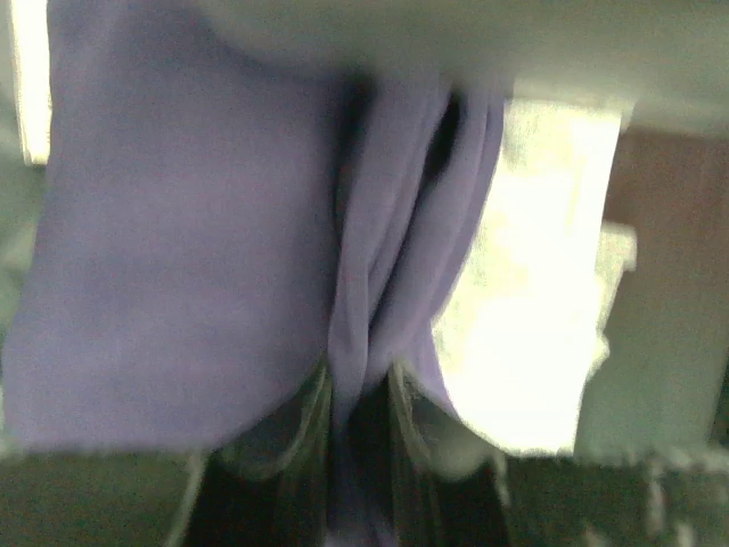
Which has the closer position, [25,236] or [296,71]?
[296,71]

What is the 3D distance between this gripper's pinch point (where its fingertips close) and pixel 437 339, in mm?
29

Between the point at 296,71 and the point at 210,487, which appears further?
the point at 296,71

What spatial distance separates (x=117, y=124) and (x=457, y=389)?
15.7cm

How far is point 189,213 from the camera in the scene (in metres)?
0.162

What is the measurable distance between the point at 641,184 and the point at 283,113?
13.8 centimetres

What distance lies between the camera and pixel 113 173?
0.543 ft

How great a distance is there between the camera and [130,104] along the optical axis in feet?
0.537

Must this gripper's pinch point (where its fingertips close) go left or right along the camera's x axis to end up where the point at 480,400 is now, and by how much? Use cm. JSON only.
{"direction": "right", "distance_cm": 4.4}

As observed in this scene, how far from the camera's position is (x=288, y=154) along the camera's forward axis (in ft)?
0.512

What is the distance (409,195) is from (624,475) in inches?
4.19

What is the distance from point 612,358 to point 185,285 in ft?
0.559

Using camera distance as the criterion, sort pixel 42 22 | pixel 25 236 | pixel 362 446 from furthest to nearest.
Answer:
pixel 25 236 > pixel 42 22 > pixel 362 446

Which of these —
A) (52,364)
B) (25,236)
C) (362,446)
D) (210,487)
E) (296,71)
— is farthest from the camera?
(25,236)

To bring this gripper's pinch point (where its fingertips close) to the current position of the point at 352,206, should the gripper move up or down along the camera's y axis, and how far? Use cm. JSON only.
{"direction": "up", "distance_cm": 3.8}

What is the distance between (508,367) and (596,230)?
0.059 m

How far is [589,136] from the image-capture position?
0.153 metres

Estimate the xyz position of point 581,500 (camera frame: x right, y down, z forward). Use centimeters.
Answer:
(1.5, 1.6, 3.2)

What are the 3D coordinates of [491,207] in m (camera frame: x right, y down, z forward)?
(0.044, -0.024, 0.158)

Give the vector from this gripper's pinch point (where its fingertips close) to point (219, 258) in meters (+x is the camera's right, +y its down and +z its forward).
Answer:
(-0.051, -0.024, 0.013)

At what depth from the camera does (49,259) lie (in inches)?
7.09

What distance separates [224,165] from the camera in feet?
0.525

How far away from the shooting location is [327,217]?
153 mm

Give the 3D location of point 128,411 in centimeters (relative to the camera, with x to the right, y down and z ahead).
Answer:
(-9.5, 5.4, 17.9)

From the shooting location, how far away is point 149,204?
0.535ft

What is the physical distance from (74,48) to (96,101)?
3.0 cm

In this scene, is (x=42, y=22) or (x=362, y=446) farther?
(x=42, y=22)
